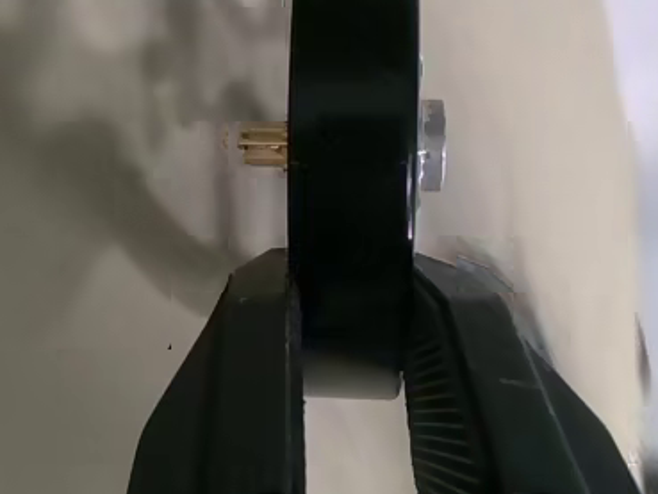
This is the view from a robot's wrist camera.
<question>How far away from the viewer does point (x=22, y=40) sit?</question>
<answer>9.7cm.</answer>
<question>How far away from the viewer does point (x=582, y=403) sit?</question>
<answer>7.1cm.</answer>
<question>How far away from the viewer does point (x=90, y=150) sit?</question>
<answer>10.8cm.</answer>
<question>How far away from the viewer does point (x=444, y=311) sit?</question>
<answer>7.8cm.</answer>
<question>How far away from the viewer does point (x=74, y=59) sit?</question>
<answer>10.6cm.</answer>
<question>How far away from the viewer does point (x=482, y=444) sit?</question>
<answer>6.4cm.</answer>
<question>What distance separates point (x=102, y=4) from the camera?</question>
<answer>11.1cm.</answer>
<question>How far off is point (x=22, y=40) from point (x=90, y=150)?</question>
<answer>1.9cm.</answer>
